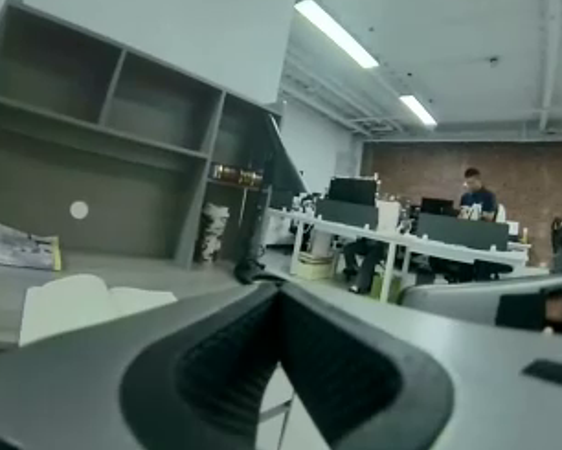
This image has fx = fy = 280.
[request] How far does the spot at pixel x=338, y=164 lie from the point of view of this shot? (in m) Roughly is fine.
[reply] Around 4.94 m.
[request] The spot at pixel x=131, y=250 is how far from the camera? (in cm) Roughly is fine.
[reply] I'd say 80 cm.
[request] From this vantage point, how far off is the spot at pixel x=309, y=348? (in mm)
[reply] 95 mm, roughly.
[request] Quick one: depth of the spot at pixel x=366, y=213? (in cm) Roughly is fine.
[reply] Approximately 280 cm.
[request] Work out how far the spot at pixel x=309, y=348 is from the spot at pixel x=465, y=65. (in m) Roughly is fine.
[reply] About 3.92 m apart.
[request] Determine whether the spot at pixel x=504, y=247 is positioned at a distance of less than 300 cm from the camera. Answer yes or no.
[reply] yes
